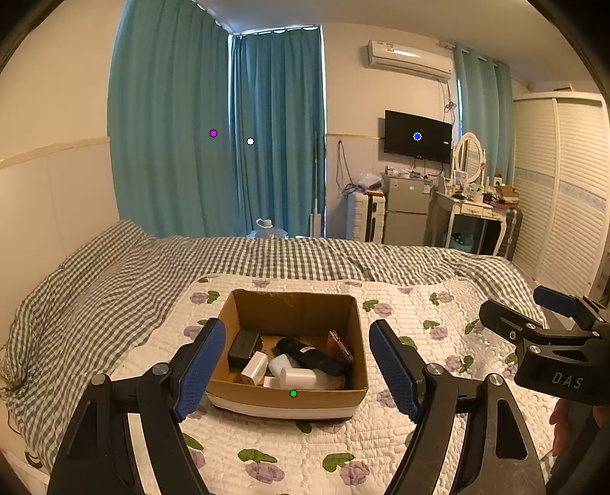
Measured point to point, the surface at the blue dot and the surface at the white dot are 168.3 centimeters apart.
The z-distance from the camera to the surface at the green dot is 24.3 centimeters.
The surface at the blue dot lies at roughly 181.1 centimeters from the camera.
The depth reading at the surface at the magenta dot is 169.8 centimeters.
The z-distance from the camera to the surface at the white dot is 216.6 centimeters.
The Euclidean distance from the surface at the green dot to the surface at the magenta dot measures 203.8 centimeters.
